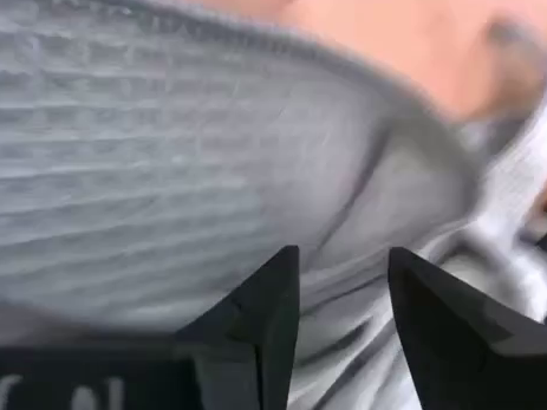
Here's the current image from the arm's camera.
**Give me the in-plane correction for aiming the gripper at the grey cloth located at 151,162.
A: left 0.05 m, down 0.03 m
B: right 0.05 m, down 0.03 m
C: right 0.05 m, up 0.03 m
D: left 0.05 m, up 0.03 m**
D

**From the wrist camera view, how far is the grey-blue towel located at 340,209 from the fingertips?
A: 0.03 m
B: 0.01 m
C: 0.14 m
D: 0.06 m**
A

